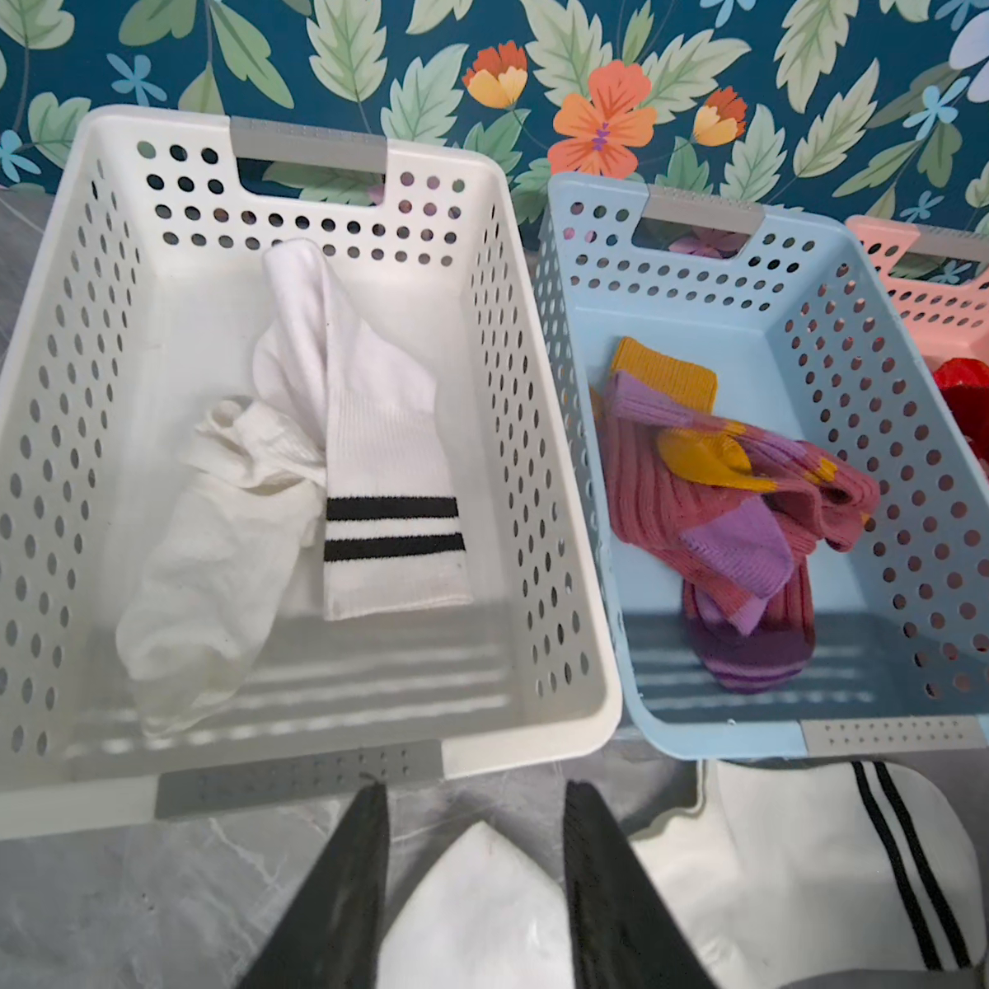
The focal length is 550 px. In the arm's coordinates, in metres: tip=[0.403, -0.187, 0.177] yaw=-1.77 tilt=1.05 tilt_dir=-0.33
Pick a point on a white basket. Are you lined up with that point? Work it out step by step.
White basket: at (3, 513)
Where the gripper would land, going straight down: (400, 847)
Error right in the image ≈ -0.146 m
Error up in the image ≈ 0.087 m
Image right, in the arm's axes = (cos(yaw), sin(yaw)) = (cos(-1.77), sin(-1.77)) = (-0.198, -0.980)
Image up, in the arm's axes = (-sin(yaw), cos(yaw)) = (0.980, -0.198)
Move = error right * image right + error up * image up = -0.146 * (-0.198, -0.980) + 0.087 * (0.980, -0.198) = (0.114, 0.126) m
Target = tip + move = (0.403, -0.187) + (0.114, 0.126) = (0.517, -0.061) m
Length of the move = sqrt(0.114^2 + 0.126^2) = 0.170 m
Lined up (within 0.02 m)? 0.170 >= 0.02, so no
